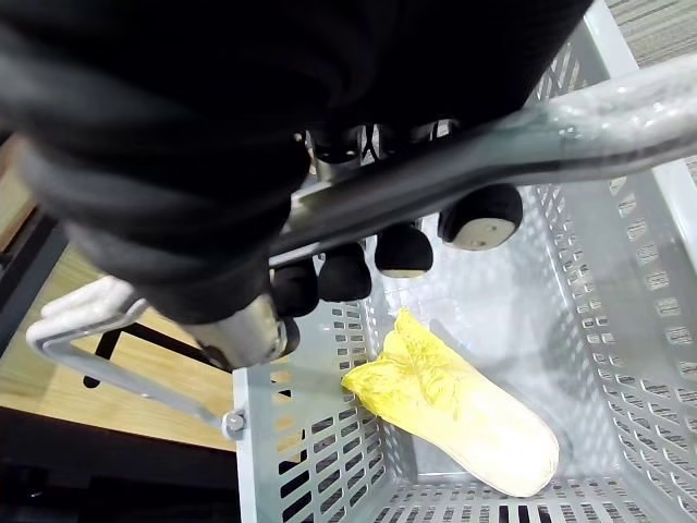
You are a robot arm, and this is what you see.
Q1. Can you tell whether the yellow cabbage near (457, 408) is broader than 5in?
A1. No

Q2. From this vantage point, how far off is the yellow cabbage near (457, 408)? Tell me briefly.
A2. About 11.3in from the camera.

